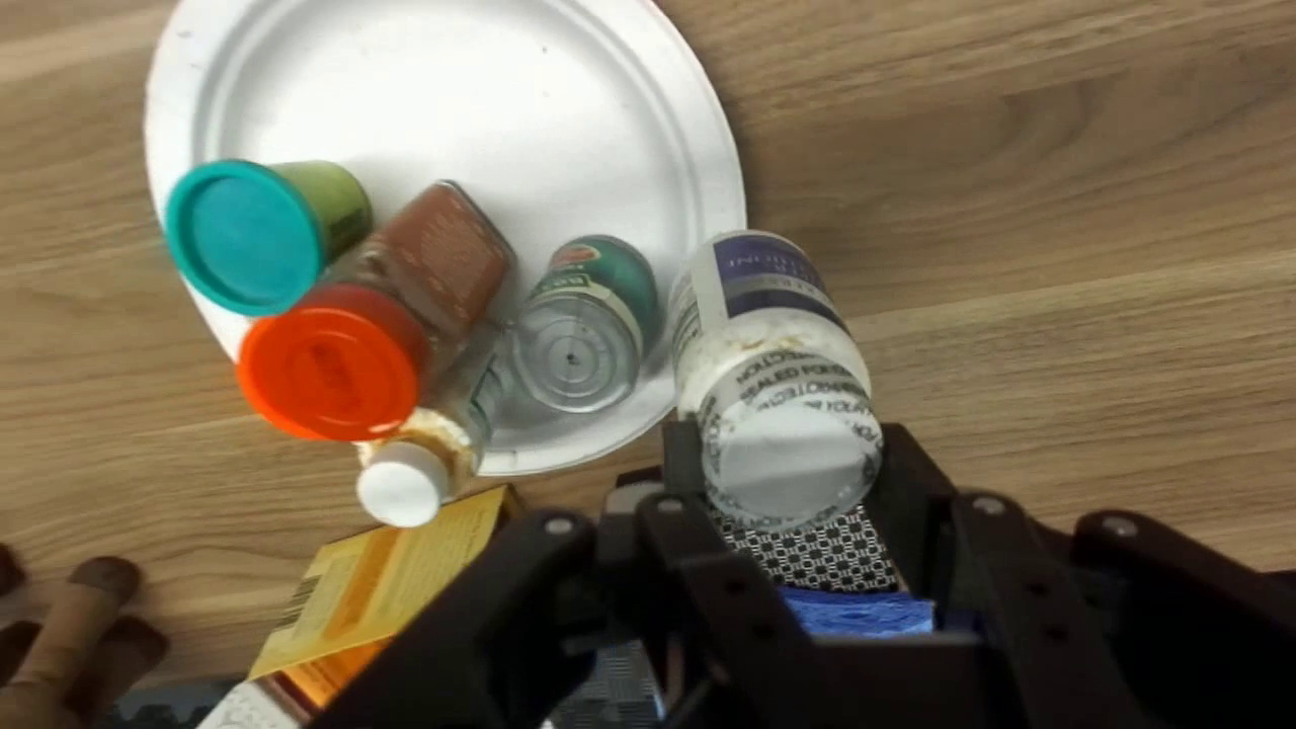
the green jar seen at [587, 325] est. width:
4 cm
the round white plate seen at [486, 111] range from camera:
27 cm
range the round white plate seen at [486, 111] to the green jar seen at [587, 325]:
9 cm
